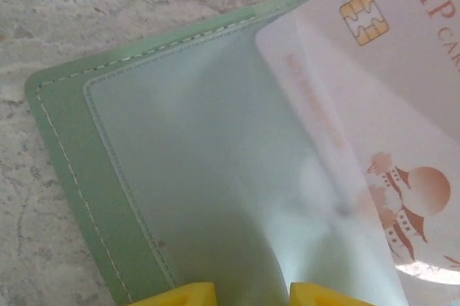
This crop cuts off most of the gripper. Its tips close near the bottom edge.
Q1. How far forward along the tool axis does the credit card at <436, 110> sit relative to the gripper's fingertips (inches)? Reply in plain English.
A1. Projected onto the approach axis, the distance from the fingertips to the credit card at <436, 110> comes to 0.9 in.

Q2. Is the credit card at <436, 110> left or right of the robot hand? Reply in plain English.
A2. Relative to my fingers, the credit card at <436, 110> is on my right.

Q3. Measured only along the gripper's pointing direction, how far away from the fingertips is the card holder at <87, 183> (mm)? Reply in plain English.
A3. Depth-wise, along the approach, the card holder at <87, 183> lies in front of the fingers by 12 mm.

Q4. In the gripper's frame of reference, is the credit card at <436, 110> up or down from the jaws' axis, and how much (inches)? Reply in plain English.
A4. The up/down offset of the credit card at <436, 110> from the tool axis, in the end effector's frame, is 1.6 in up.

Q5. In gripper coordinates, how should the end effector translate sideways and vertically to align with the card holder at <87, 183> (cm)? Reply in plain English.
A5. In the tool frame, pointing the fingers straight at the card holder at <87, 183> calls for a shift of 3.9 cm to the left and 2.6 cm up.

